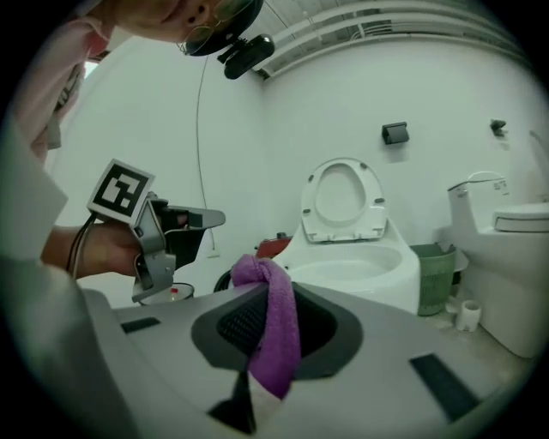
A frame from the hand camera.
Quick check: how far is the surface at 177,215 from the surface at 272,106? Roughly is fine. Tell me briefly.
About 175 cm, straight-line.

Quick check: how far is the surface at 314,201 from the surface at 262,247? Roughly is fine. Tell me briefly.
About 40 cm, straight-line.

Quick check: how far is the surface at 287,233 from the surface at 262,229? Roughly is fine. Tell me briefly.
About 22 cm, straight-line.

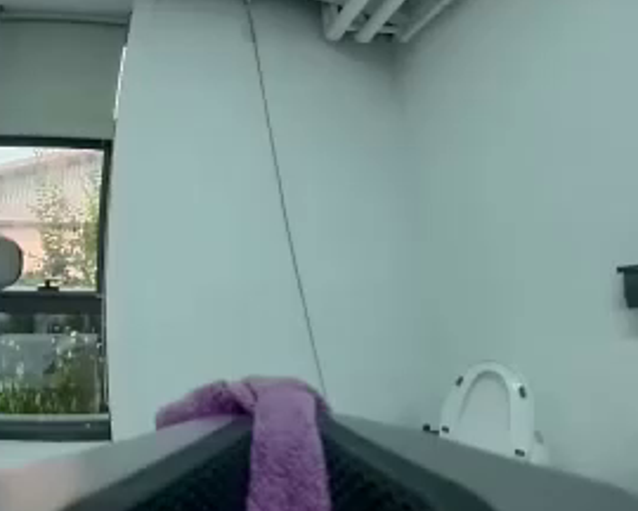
Quick check: how far is the surface at 504,403 from the surface at 74,372? Roughly is fine. Tell me briefly.
About 185 cm, straight-line.

Quick check: how far is the surface at 206,372 from the surface at 587,24? Roughly is fine. Tell me briefly.
About 201 cm, straight-line.

Quick check: how far is the surface at 135,50 from the surface at 334,322? Roughly is fine. Tell me briefly.
About 159 cm, straight-line.

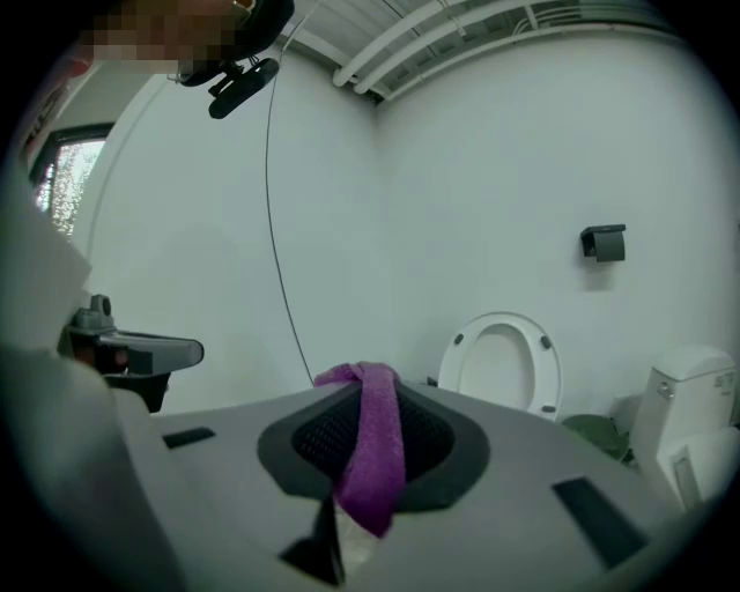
Quick check: how far is the raised seat at 501,365 from the surface at 383,308? Roughly is fine. Tell me briefly.
About 73 cm, straight-line.

Quick check: how far is the surface at 387,153 from the surface at 324,282? Roughly is fine. Tell me briefly.
About 113 cm, straight-line.

Quick check: how far is the surface at 257,378 from the surface at 488,158? Roughly is fine. Tell me briefly.
About 145 cm, straight-line.

